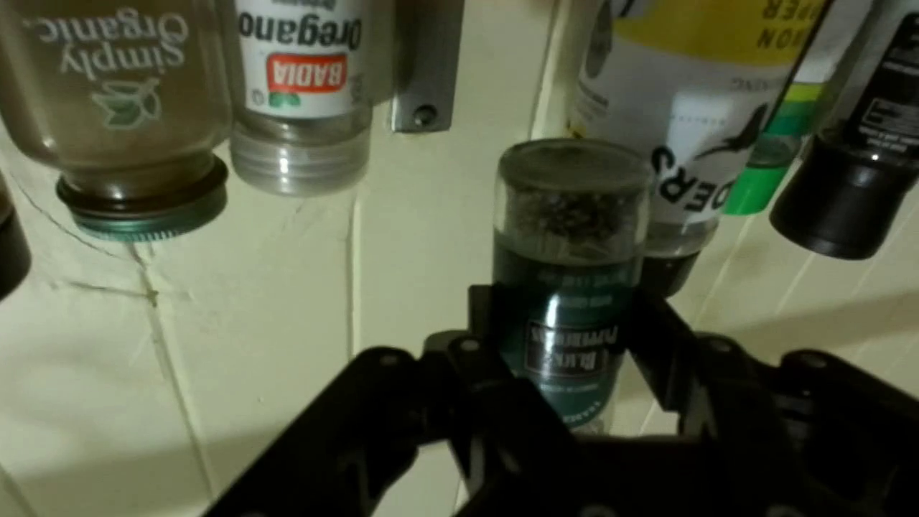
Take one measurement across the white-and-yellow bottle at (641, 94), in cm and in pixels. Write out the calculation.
Actual size: about 6.3 cm
Opposite edges: (582, 64), (751, 151)
Apparent size = sqrt((751 - 582)^2 + (151 - 64)^2) = 190 px
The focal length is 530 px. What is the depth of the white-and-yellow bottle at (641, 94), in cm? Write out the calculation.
Depth = focal length * actual size / apparent size = 530 * 6.3 / 190 = 17.6 cm
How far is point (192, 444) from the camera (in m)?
0.29
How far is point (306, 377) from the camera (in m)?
0.28
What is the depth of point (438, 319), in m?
0.29
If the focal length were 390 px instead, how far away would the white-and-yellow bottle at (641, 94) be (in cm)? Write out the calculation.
Depth = focal length * actual size / apparent size = 390 * 6.3 / 190 = 12.9 cm
